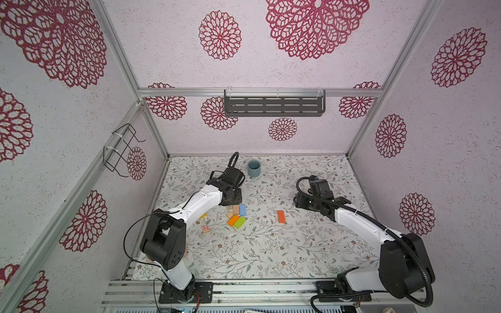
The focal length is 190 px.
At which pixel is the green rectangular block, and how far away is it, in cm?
(238, 223), 93.6 cm
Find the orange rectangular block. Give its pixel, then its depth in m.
(234, 218), 0.956 m
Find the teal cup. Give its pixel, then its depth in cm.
(254, 170), 110.4 cm
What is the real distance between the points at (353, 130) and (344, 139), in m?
0.07
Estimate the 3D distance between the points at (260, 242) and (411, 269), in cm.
55.4
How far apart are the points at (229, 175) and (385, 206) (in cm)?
80.7
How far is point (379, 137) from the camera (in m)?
1.02
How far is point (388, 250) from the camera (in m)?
0.43
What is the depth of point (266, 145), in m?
1.25
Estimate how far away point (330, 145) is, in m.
1.24
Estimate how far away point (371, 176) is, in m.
1.09
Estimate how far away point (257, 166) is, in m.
1.09
